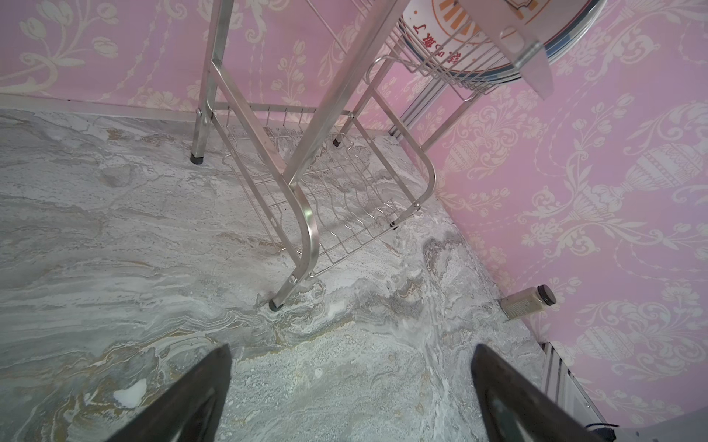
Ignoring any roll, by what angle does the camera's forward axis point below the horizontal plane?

40 degrees.

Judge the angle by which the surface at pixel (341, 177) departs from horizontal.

1 degree.

